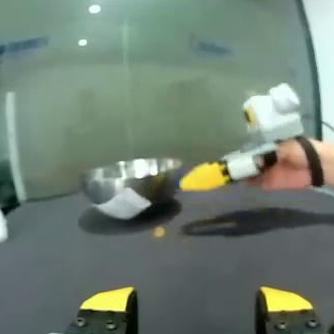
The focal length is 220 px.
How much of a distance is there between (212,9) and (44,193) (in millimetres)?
1059

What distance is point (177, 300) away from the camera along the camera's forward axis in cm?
17.1

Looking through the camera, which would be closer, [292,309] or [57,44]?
[292,309]

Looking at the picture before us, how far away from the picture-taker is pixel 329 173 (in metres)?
0.24

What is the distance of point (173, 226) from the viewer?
33.5 centimetres

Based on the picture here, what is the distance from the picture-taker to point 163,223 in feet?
1.15

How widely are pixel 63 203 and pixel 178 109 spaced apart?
537 millimetres

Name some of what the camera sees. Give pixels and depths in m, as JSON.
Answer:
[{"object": "bench", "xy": [159, 234], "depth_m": 0.313}]

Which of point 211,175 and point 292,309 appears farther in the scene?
point 211,175

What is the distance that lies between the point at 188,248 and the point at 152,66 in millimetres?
690

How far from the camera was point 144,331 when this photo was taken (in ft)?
0.45

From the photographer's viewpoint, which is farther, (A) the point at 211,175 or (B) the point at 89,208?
(B) the point at 89,208

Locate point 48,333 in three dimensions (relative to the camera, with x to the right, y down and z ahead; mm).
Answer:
(-116, 143, 128)

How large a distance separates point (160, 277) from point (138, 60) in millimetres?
731

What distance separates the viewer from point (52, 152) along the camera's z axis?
0.64 metres

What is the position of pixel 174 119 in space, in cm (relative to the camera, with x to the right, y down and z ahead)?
(2.6, -18.5, 81.3)

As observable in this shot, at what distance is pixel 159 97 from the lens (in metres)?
0.78

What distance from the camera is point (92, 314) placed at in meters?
0.07
